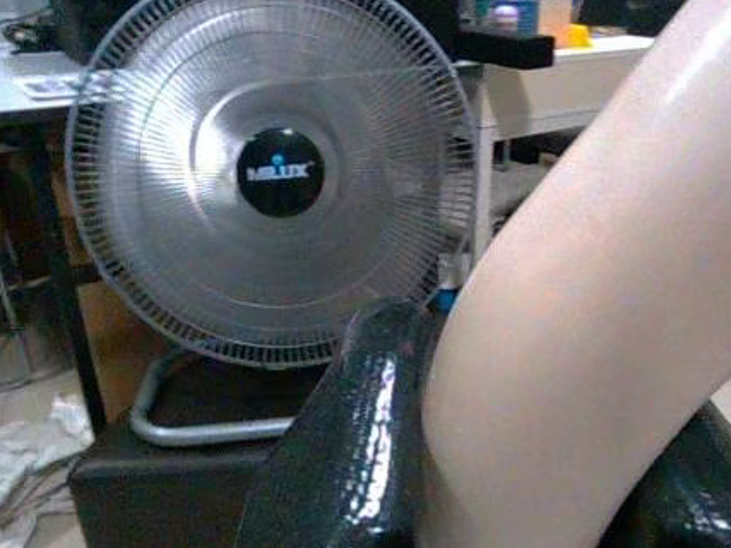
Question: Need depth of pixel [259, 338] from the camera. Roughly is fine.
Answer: about 0.78 m

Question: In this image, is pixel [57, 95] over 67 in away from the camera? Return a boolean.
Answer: false

